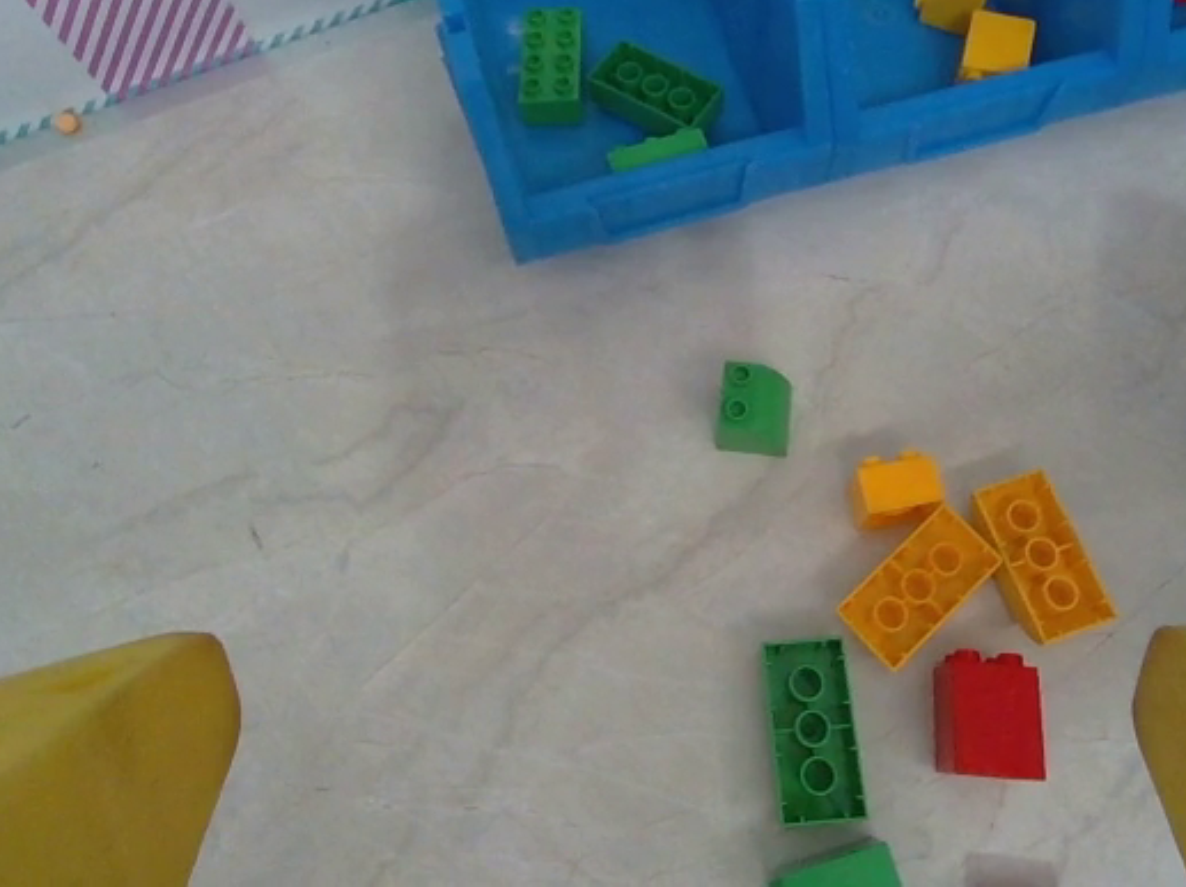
Pick the nearer of the chunky red block seen at x=987, y=697 and the small green brick seen at x=554, y=40.
Answer:
The chunky red block.
To grasp the small green brick seen at x=554, y=40, what opening width is needed?
Answer:
1.2 in.
how wide the chunky red block seen at x=987, y=697 is?
Answer:
1.5 in.
